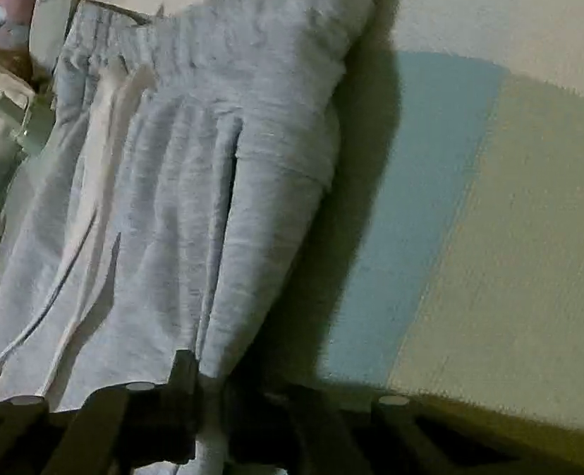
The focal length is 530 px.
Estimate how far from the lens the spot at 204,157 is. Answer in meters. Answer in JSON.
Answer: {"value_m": 0.168}
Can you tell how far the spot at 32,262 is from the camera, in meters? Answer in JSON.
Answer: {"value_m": 0.347}
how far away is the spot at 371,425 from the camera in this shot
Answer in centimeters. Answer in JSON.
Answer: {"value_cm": 8.7}
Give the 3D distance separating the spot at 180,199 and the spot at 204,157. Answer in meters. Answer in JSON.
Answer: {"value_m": 0.016}
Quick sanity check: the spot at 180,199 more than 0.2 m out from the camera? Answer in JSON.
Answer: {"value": false}
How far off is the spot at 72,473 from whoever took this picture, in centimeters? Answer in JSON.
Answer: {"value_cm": 6.1}
